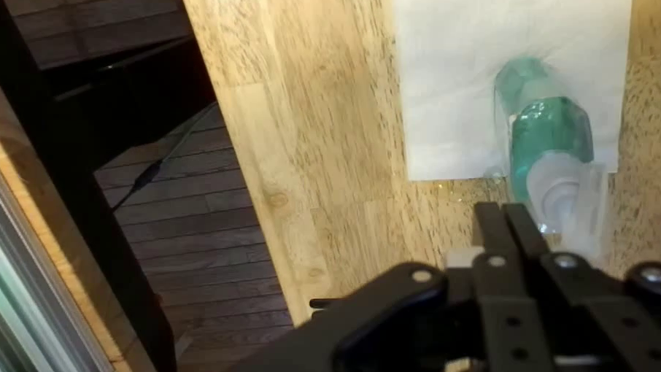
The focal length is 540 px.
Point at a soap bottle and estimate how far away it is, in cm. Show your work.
Position in the image: (540, 119)
Edge pixels: (503, 160), (591, 137)
Size in pixels = sqrt((591 - 503)**2 + (160 - 137)**2) = 91 px
Physical size ~ 4.3 cm
Depth = focal length * physical size / size in pixels = 540 * 4.3 / 91 = 25.5 cm
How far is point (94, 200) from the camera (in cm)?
54.4
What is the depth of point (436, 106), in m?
0.36
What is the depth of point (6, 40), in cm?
47.2
